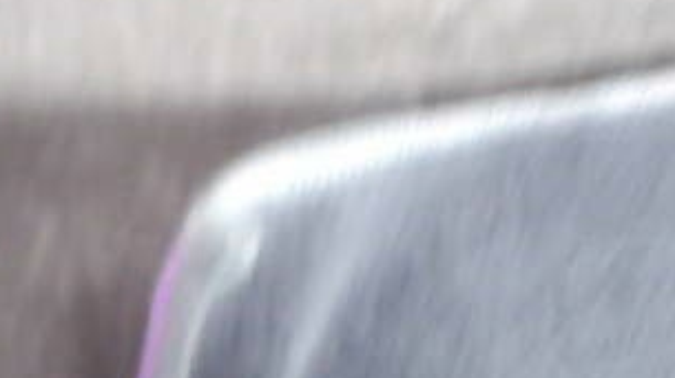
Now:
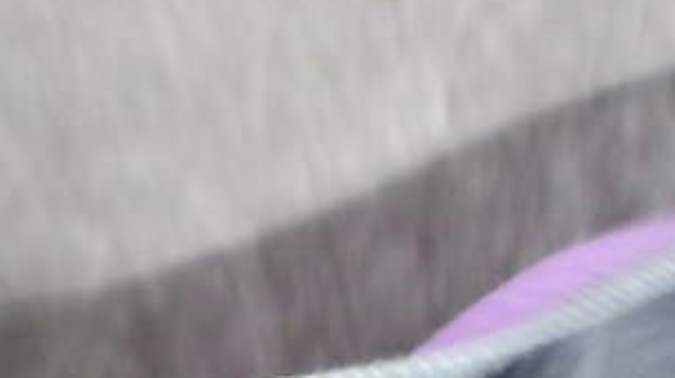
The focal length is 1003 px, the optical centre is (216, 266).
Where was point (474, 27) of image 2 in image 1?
[455, 17]
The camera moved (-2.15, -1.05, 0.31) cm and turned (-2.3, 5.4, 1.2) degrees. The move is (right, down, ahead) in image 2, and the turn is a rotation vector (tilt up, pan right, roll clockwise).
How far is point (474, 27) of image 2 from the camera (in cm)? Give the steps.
Same point in image 1: (455, 17)
Lens distortion: small
Corrected for the turn = (455, 17) rotated by (2.3, -5.4, -1.2) degrees = (353, -25)
Parallax in x = 353 - 474 = -121 px
Pixels from centre = 353 - 216 = 137 px
Depth = (focal length · move right - pixels from centre · move ahead) / parallax = (1003 · (-2.15) - 137 · 0.31) / (-121) = (-2156.45 - 42.47) / (-121) = -2198.92 / (-121) = 18.2 cm
